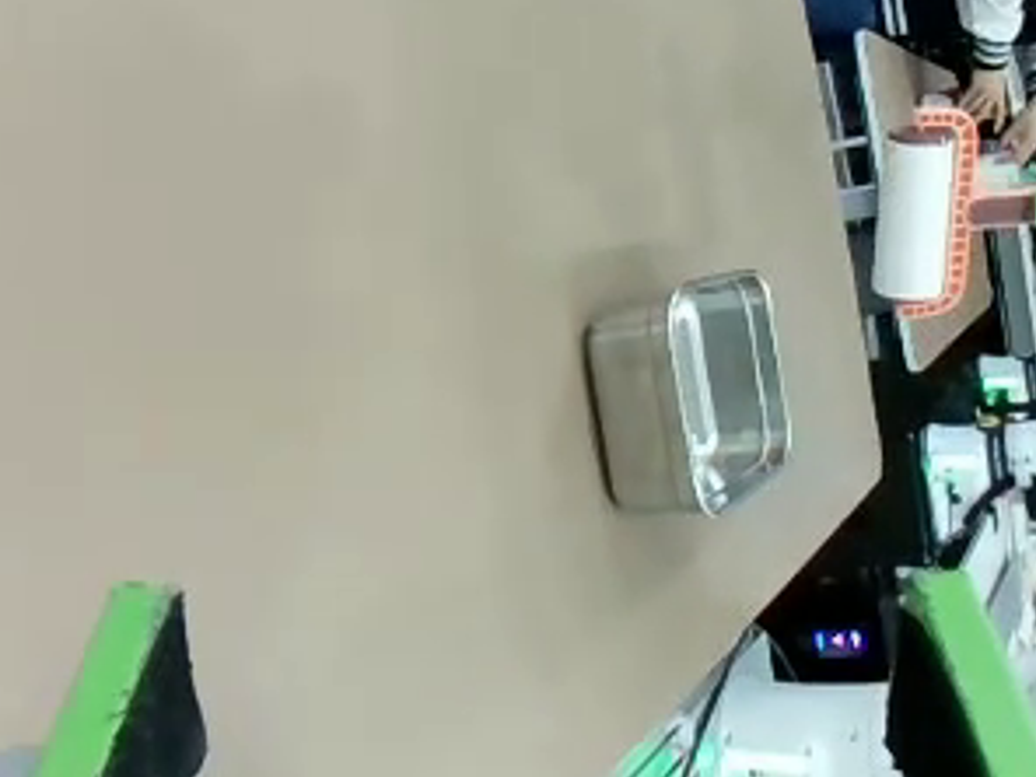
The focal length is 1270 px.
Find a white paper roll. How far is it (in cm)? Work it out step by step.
Location: (918, 166)
Opposite edges: (909, 303), (917, 142)
Size in pixels = √((917 − 909)² + (303 − 142)²) = 161 px
True size ≈ 10.1 cm
Distance = focal length × true size / size in pixels = 1270 × 10.1 / 161 = 79.7 cm
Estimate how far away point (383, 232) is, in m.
0.526
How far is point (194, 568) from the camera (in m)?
0.394
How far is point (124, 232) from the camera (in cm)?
39.2
